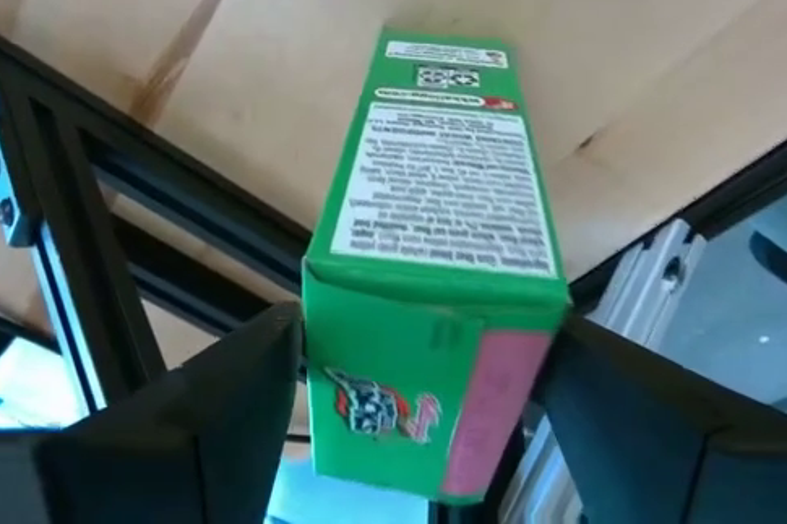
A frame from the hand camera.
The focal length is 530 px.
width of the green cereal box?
The span of the green cereal box from edge to edge is 1.7 in.
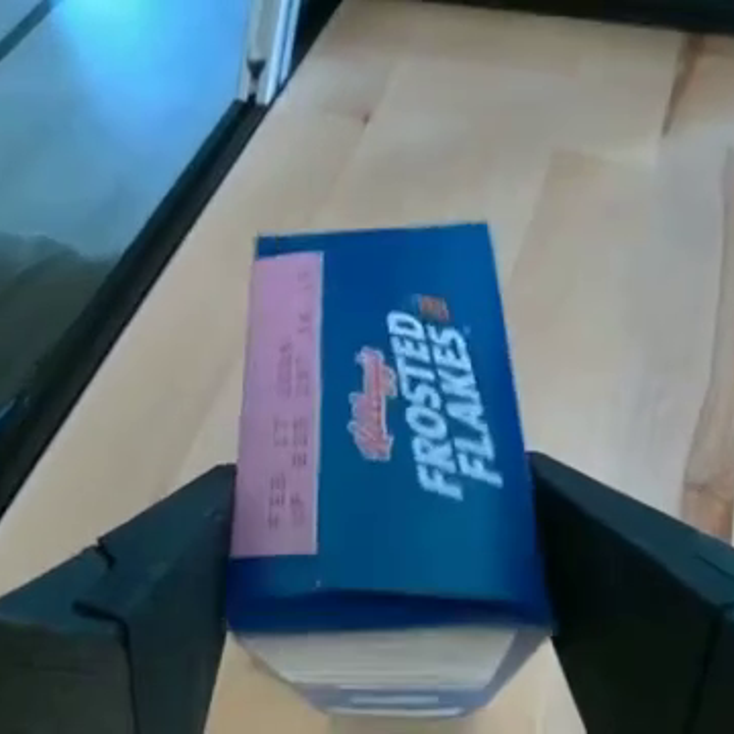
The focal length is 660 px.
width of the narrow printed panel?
The span of the narrow printed panel from edge to edge is 0.4 in.
